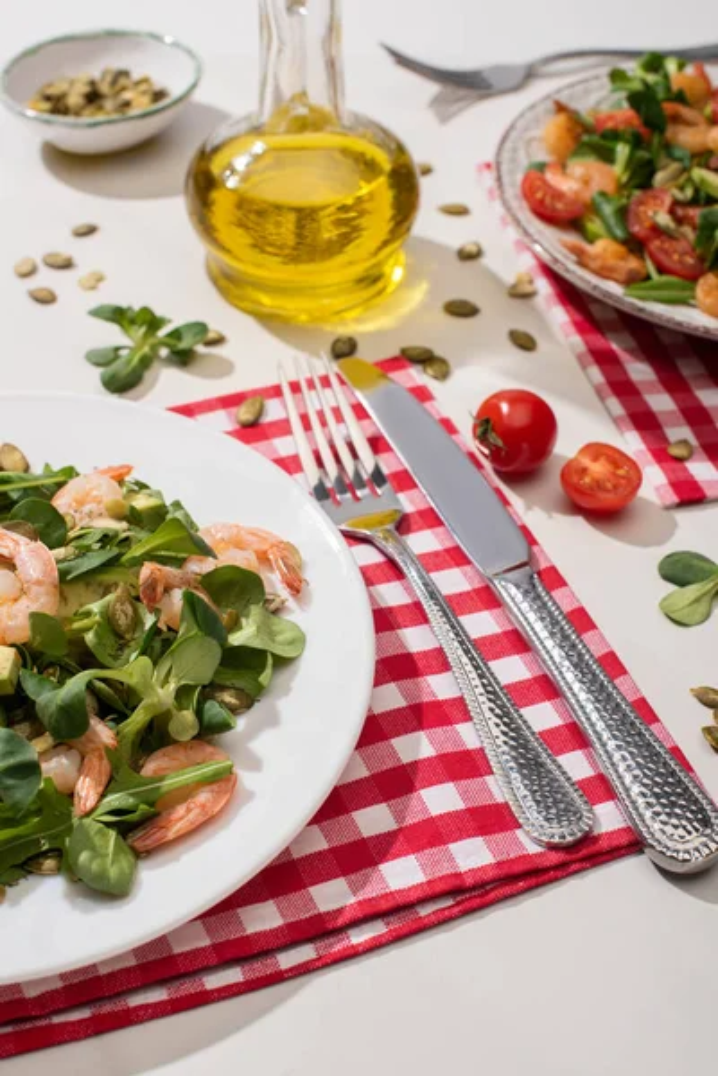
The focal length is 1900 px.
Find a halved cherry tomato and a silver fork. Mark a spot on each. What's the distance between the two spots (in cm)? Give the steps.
Halved cherry tomato: at (602, 477), depth ≈ 68.2 cm
Silver fork: at (474, 678), depth ≈ 60.5 cm
Gap in the image plane ≈ 8.3 cm
Depth gap = 68.2 - 60.5 = 7.7 cm
Straight-line distance = √(gap in the image plane² + depth gap²) = √(8.3² + 7.7²) = 11.3 cm
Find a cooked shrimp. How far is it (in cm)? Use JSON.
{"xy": [185, 798], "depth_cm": 54.1}
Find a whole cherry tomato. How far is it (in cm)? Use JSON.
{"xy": [516, 431], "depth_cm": 69.1}
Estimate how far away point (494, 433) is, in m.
0.69
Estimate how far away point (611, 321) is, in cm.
78.5
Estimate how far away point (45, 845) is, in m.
0.53
